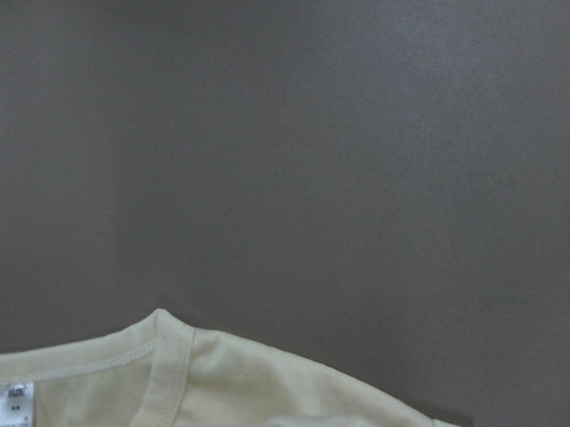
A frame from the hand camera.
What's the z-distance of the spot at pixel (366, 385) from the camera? 20.4 centimeters
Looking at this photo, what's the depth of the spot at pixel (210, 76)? 23.8 centimeters
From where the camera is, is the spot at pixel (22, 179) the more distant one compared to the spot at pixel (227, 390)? Yes
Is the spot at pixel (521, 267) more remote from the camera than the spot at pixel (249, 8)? No
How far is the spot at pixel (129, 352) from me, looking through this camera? 22.2 centimeters
